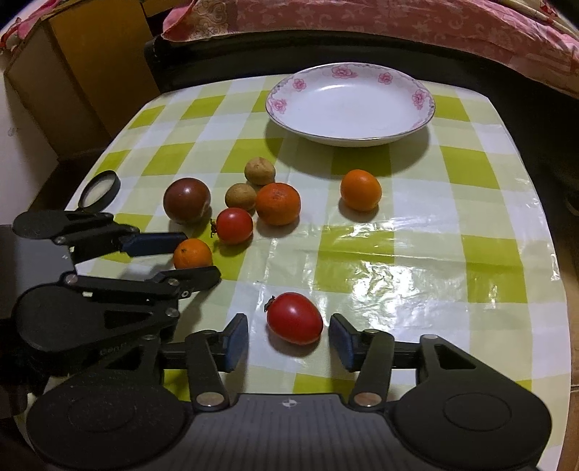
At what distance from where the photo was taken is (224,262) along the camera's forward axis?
205 mm

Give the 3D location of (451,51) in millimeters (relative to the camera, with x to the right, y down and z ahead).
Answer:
(223, -286, 242)

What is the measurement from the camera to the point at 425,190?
8.20 inches

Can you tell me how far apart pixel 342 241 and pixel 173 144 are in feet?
0.83

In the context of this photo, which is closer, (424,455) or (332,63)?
(424,455)

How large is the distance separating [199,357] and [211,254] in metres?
0.14

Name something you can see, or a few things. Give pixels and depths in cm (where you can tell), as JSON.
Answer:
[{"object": "wooden cabinet", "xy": [80, 73]}, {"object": "red tomato", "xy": [295, 318], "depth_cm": 13.5}]

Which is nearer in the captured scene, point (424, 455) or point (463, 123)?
point (424, 455)

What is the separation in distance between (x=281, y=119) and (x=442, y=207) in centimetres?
18.1

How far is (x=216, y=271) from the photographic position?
187 millimetres

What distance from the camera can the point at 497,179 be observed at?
0.20 metres

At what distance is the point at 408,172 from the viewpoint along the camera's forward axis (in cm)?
22.1

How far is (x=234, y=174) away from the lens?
0.833ft

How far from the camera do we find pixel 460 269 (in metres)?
0.17

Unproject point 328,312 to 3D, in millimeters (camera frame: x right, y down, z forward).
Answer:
(24, 38, 173)

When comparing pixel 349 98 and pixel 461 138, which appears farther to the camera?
pixel 349 98

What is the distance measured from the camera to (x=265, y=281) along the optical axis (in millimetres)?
192

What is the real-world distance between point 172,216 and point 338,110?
0.705 ft
